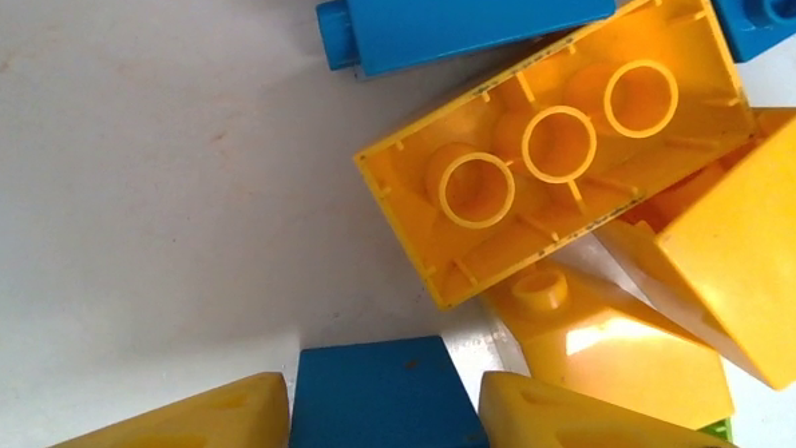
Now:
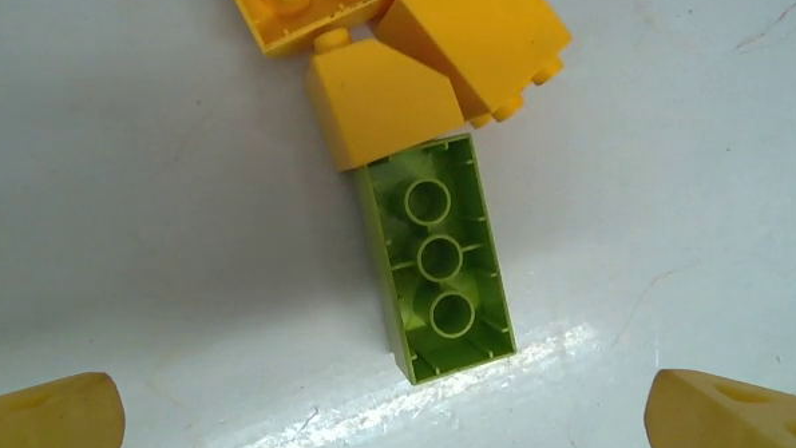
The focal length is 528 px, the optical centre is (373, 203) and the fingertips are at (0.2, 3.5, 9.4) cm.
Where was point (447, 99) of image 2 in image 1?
[716, 384]
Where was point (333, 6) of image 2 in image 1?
[542, 233]
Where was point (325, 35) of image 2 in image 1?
[535, 287]
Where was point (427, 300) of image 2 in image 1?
out of view
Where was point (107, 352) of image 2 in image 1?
out of view
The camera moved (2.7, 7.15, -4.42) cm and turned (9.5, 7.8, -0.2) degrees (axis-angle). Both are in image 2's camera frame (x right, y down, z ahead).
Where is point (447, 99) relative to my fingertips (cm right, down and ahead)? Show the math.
Same point in image 1: (716, 384)
Lens distortion: small
With the camera's turn undone = (716, 384) rotated by (-9.5, -7.8, 0.2) degrees = (641, 471)
Parallax in y = 471 - 99 = 372 px
Pixels from centre = 471 - 203 = 268 px
Depth = (focal length * move down - pixels from centre * move ahead) / parallax = (528 * 7.15 - 268 * (-4.42)) / 372 = (3775.2 - (-1184.56)) / 372 = 4959.76 / 372 = 13.3 cm
Right of the camera = (x - centre x) * depth / focal length = (447 - 373) * 13.3 / 528 = 1.9 cm
Down from the camera = (y - centre y) * depth / focal length = (99 - 203) * 13.3 / 528 = -2.6 cm
Offset = (right, down, depth) - fingertips = (1.9, -2.6, 13.3) - (0.2, 3.5, 9.4) = (1.7, -6.1, 3.9) cm
Is that point where the fingertips would close? no
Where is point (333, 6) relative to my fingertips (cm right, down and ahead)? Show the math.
Same point in image 1: (542, 233)
Lens distortion: small
With the camera's turn undone = (542, 233) rotated by (-9.5, -7.8, 0.2) degrees = (468, 321)
Parallax in y = 321 - 6 = 315 px
Pixels from centre = 321 - 203 = 118 px
Depth = (focal length * move down - pixels from centre * move ahead) / parallax = (528 * 7.15 - 118 * (-4.42)) / 315 = (3775.2 - (-521.56)) / 315 = 4296.76 / 315 = 13.6 cm
Right of the camera = (x - centre x) * depth / focal length = (333 - 373) * 13.6 / 528 = -1.0 cm
Down from the camera = (y - centre y) * depth / focal length = (6 - 203) * 13.6 / 528 = -5.1 cm
Offset = (right, down, depth) - fingertips = (-1.0, -5.1, 13.6) - (0.2, 3.5, 9.4) = (-1.2, -8.6, 4.2) cm
Is that point where the fingertips would close? no
